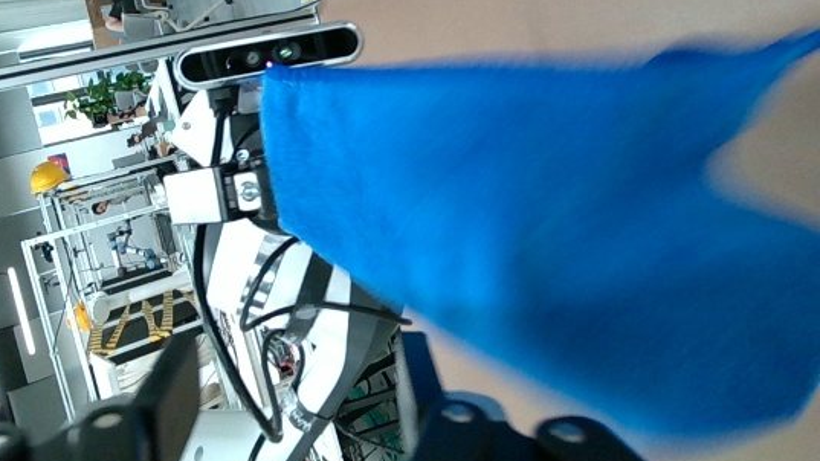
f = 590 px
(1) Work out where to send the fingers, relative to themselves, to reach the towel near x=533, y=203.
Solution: Right: 2.5 in, up: 1.8 in, back: 0.1 in
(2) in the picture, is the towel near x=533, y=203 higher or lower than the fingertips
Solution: Higher
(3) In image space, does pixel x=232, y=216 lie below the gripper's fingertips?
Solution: No
